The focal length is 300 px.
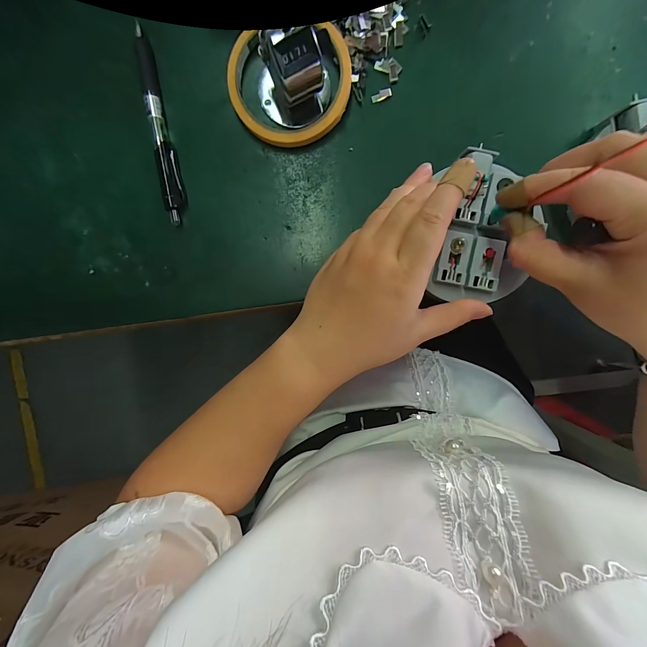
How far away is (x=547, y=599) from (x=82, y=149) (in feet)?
1.295

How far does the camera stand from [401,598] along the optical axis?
129mm

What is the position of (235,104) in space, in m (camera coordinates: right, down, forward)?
(-0.066, -0.163, 0.226)

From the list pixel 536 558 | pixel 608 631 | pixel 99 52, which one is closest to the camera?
pixel 608 631

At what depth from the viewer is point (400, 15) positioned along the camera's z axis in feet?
0.740

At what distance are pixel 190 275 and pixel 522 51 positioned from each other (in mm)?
311

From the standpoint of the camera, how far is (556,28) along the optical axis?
0.746ft

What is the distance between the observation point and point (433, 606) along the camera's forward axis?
0.127 meters

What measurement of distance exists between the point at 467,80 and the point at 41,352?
4.154 feet

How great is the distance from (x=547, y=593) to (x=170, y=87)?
389 mm

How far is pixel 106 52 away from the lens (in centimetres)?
22.4

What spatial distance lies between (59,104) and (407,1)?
274 mm

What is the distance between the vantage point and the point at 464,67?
229mm

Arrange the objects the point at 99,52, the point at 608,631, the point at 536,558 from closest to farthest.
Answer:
1. the point at 608,631
2. the point at 536,558
3. the point at 99,52

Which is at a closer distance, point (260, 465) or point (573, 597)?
point (573, 597)

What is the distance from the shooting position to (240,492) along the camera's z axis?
245 mm

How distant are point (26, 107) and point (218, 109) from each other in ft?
0.456

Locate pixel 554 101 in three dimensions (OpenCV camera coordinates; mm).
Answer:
(176, -170, 231)

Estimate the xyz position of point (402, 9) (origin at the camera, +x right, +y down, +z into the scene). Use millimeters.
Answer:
(59, -234, 225)

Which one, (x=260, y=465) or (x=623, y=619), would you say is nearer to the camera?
(x=623, y=619)

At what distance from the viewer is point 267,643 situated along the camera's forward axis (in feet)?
0.415

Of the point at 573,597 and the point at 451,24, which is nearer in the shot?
the point at 573,597

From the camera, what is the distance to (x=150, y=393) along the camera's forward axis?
102.6 centimetres
